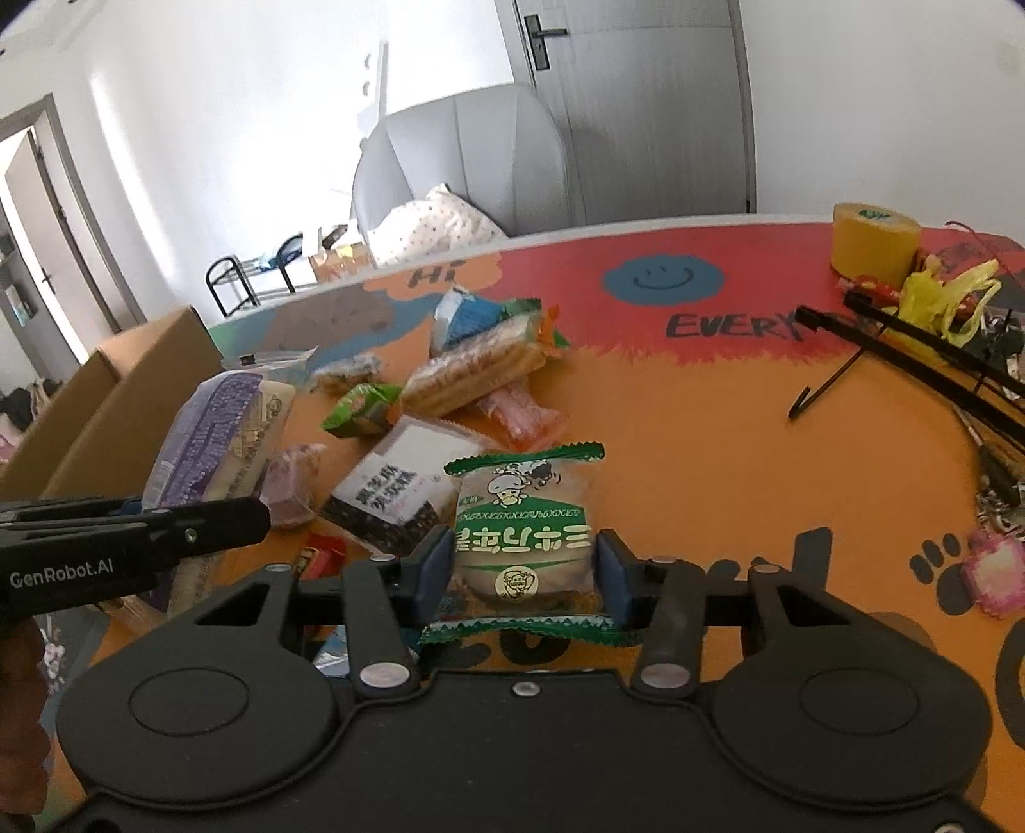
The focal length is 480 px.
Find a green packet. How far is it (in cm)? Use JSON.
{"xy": [360, 412], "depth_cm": 25.8}
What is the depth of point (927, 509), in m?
0.160
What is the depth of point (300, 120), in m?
1.559
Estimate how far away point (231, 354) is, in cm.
44.5
